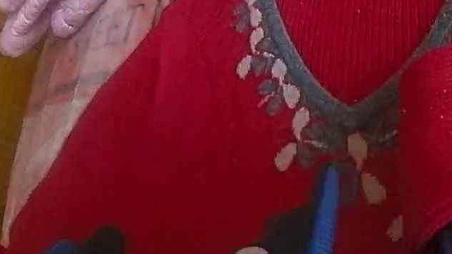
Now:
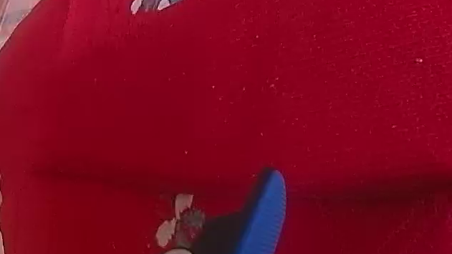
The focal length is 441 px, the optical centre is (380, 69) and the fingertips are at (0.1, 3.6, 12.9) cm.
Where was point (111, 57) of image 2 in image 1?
[218, 124]
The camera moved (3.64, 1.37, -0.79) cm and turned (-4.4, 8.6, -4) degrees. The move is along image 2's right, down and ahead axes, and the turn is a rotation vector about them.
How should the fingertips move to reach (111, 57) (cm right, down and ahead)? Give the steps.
Same point in image 1: (218, 124)
Lens distortion: too large to triangulate
Depth by eye ≈ 23.2 cm
Right of the camera ≈ -16.4 cm
Down from the camera ≈ -0.8 cm
Offset = (right, down, depth) - fingertips = (-16.4, -0.8, 23.2) - (0.1, 3.6, 12.9) = (-16.5, -4.4, 10.3) cm
Is that point where the fingertips would close? no
